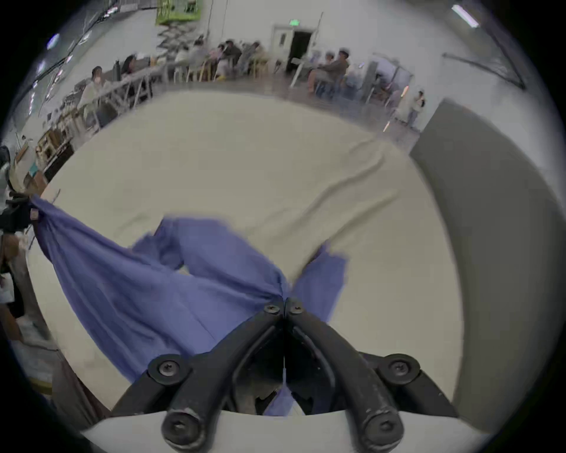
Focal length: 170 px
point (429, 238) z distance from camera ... 0.43 metres
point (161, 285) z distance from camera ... 0.16 metres
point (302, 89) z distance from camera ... 2.96 metres
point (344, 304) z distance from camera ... 0.28 metres
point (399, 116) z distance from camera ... 4.27 metres
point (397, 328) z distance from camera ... 0.26 metres
